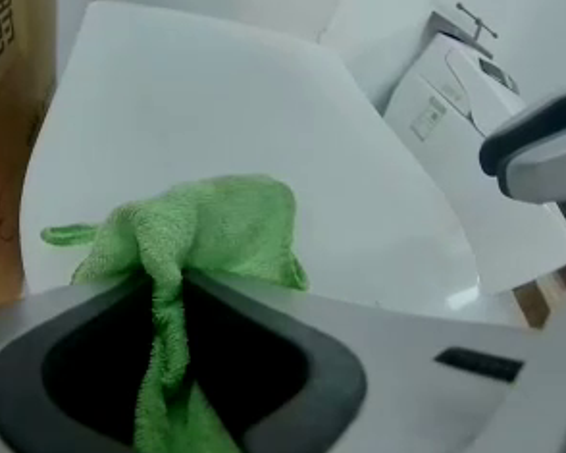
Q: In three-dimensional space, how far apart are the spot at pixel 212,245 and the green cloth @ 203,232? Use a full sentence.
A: Taking depth into account, the spot at pixel 212,245 and the green cloth @ 203,232 are 8 mm apart.
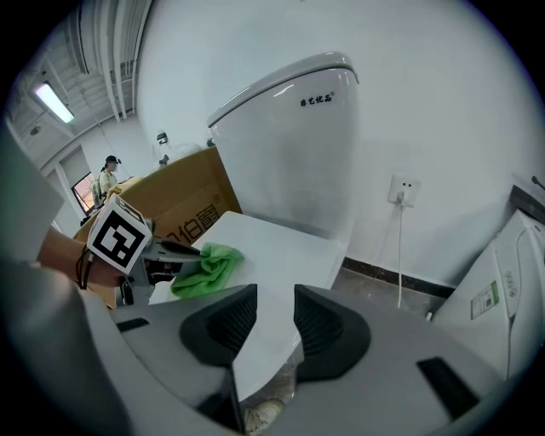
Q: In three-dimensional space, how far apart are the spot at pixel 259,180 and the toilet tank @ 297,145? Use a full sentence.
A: Taking depth into account, the spot at pixel 259,180 and the toilet tank @ 297,145 are 135 mm apart.
